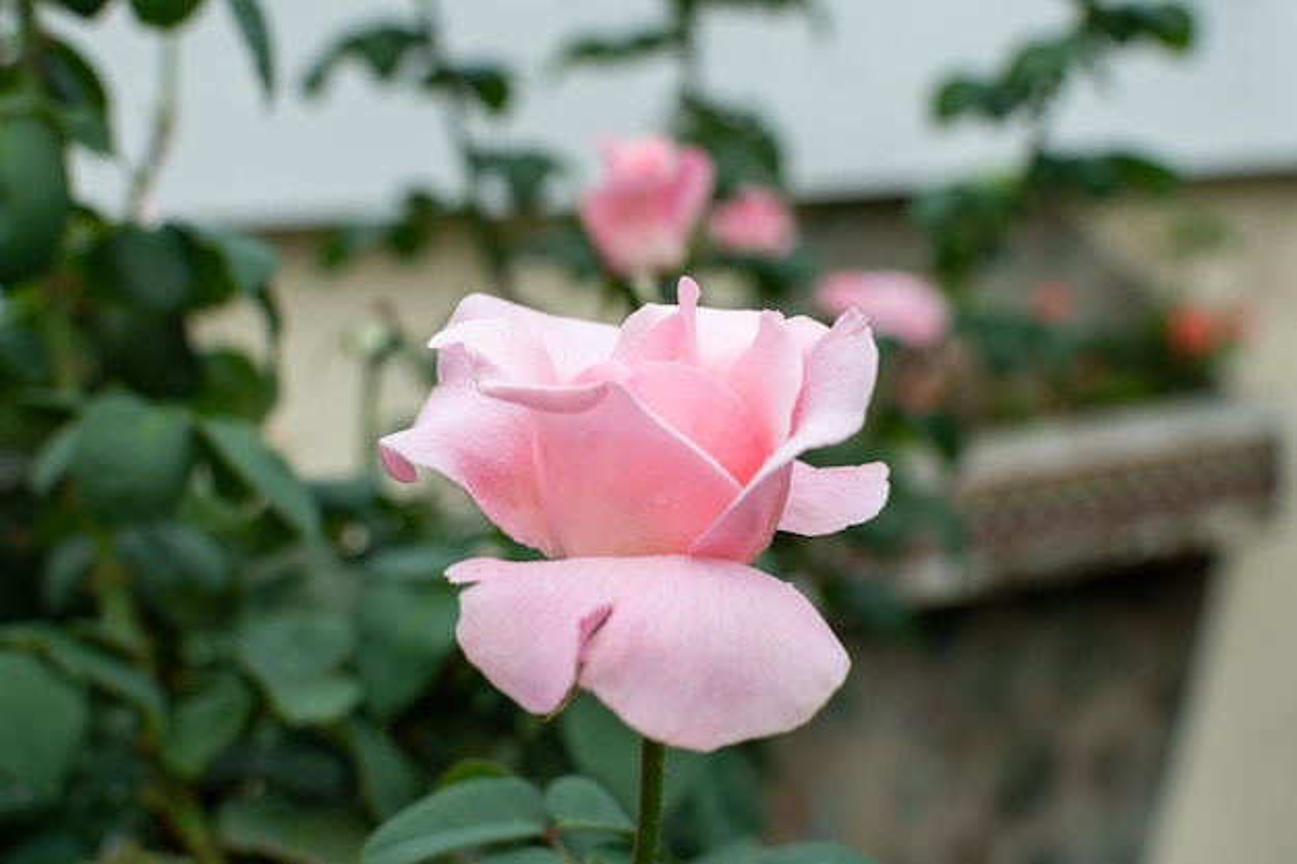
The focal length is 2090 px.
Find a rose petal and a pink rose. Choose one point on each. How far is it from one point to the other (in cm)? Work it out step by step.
Rose petal: pixel (651, 643), depth: about 38.9 cm
Pink rose: pixel (647, 504), depth: about 41.2 cm
Offset in the image plane: about 2.5 cm
Depth offset = 41.2 - 38.9 = 2.3 cm
Straight-line distance = sqrt(offset in the image plane^2 + depth offset^2) = sqrt(2.5^2 + 2.3^2) = 3.4 cm
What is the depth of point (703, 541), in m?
0.41
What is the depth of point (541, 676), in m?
0.39
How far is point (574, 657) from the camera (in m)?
0.39
